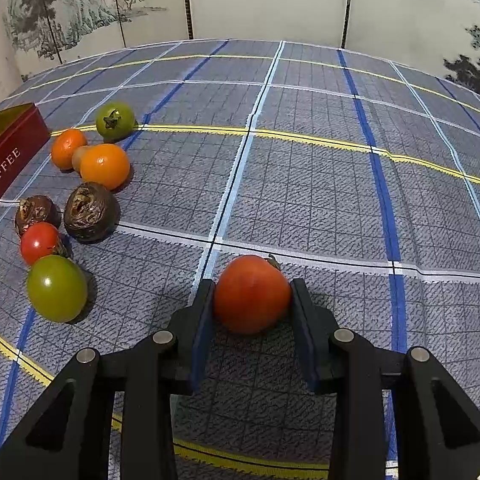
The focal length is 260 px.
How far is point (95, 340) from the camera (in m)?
0.109
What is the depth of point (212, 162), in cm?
18.8
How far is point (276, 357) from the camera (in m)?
0.107
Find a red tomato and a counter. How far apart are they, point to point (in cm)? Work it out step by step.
Red tomato: at (252, 294), depth: about 9.9 cm
Counter: at (338, 195), depth: about 16.6 cm
Offset across the image: about 7.3 cm
Depth offset = 16.6 - 9.9 = 6.7 cm
Total distance = sqrt(offset across the image^2 + depth offset^2) = sqrt(7.3^2 + 6.7^2) = 9.9 cm
